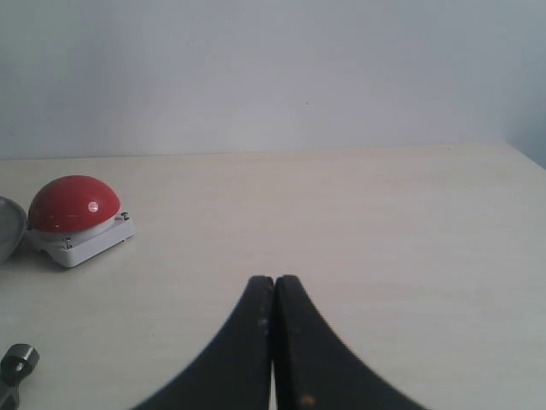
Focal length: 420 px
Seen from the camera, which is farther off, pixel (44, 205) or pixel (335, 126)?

pixel (335, 126)

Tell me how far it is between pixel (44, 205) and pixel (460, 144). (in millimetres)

623

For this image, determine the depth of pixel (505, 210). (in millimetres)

533

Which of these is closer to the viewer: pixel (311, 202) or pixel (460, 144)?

pixel (311, 202)

